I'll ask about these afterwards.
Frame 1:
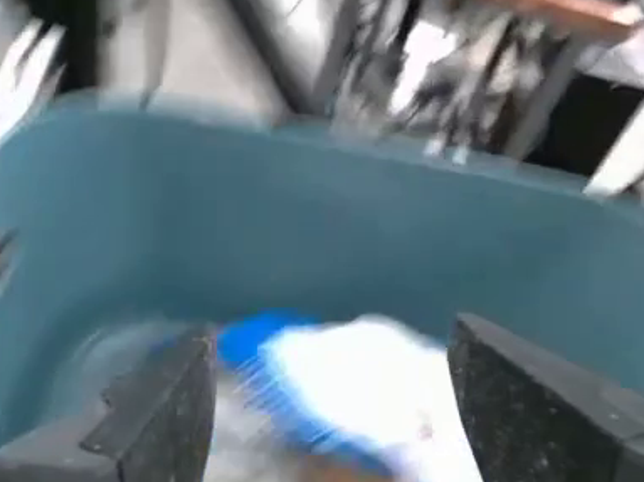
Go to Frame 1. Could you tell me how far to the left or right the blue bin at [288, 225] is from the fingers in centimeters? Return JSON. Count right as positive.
{"right_cm": -0.4}

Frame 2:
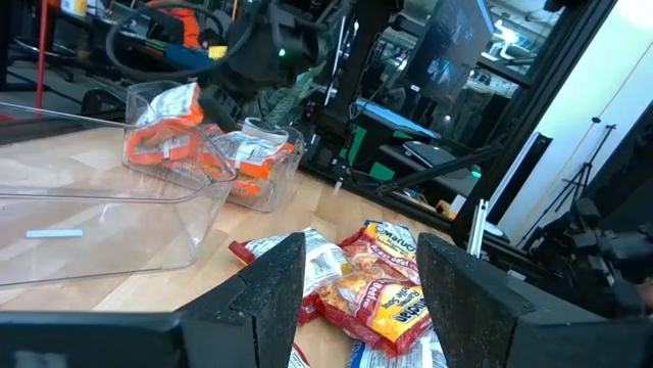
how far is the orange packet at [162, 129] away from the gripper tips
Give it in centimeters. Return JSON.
{"result_cm": 43.4}

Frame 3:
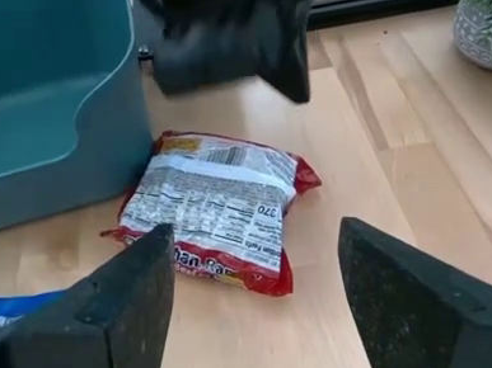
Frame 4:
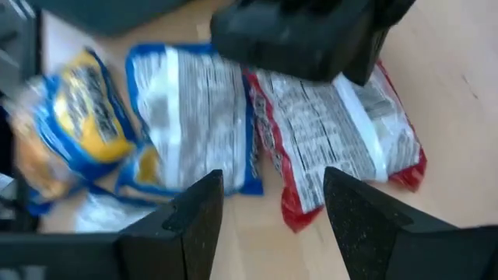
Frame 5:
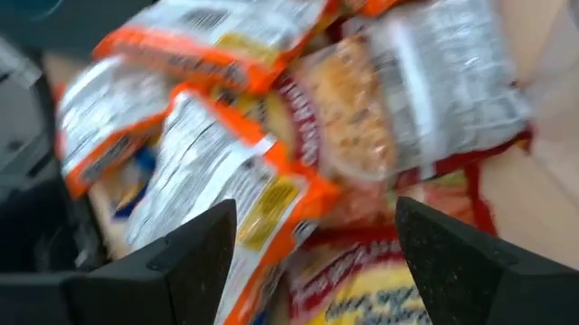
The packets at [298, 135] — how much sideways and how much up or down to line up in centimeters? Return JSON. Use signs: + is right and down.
{"right_cm": -0.6, "down_cm": -1.1}

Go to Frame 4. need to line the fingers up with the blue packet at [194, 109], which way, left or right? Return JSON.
{"result": "left"}

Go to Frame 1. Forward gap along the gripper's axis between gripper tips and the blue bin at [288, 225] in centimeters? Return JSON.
{"result_cm": 13.7}

